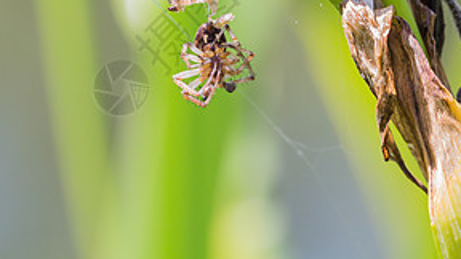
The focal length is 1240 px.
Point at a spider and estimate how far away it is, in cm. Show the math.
Location: (213, 63)
Edge pixels: (192, 101), (232, 15)
Size in pixels = √((232 - 192)² + (101 - 15)²) = 95 px
Real size ≈ 1.4 cm
Depth = focal length · real size / size in pixels = 1240 · 1.4 / 95 = 18.3 cm
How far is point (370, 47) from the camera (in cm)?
15.8
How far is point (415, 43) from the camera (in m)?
0.156
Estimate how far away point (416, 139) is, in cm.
15.9
